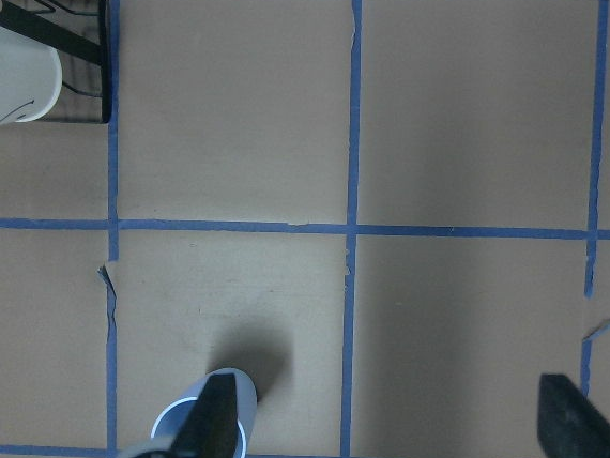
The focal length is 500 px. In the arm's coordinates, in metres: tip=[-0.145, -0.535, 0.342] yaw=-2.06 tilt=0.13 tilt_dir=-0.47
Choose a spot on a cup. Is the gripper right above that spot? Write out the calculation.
Cup: pixel (245, 401)
Going straight down, the gripper lands at: (362, 270)
Offset right in the image ≈ -0.109 m
Offset up in the image ≈ -0.112 m
Image right, in the arm's axes = (cos(yaw), sin(yaw)) = (cos(-2.06), sin(-2.06)) = (-0.470, -0.883)
Image up, in the arm's axes = (-sin(yaw), cos(yaw)) = (0.883, -0.470)
Move = offset right · image right + offset up · image up = -0.109 · (-0.470, -0.883) + (-0.112) · (0.883, -0.470) = (-0.048, 0.149) m
Target = tip + move = (-0.145, -0.535) + (-0.048, 0.149) = (-0.193, -0.386) m
Length of the move = √((-0.048)² + 0.149²) = 0.157 m
Lined up (within 0.02 m)? 0.157 ≥ 0.02, so no
